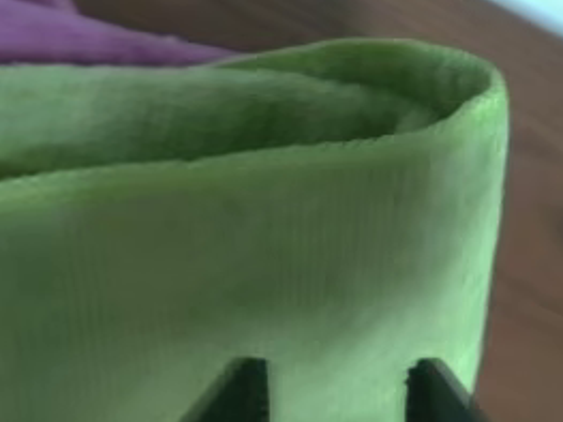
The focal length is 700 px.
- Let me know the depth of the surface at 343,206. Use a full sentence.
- Relative to the camera, the surface at 343,206 sits at a depth of 12.7 cm.
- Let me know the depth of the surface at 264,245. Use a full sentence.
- Relative to the camera, the surface at 264,245 sits at a depth of 12.9 cm.
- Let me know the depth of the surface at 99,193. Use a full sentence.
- Relative to the camera, the surface at 99,193 sits at a depth of 12.3 cm.
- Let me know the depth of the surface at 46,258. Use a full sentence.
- Relative to the camera, the surface at 46,258 sits at a depth of 12.5 cm.
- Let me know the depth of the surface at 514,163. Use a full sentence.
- Relative to the camera, the surface at 514,163 sits at a depth of 33.5 cm.
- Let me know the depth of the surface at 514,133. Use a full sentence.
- Relative to the camera, the surface at 514,133 sits at a depth of 33.8 cm.
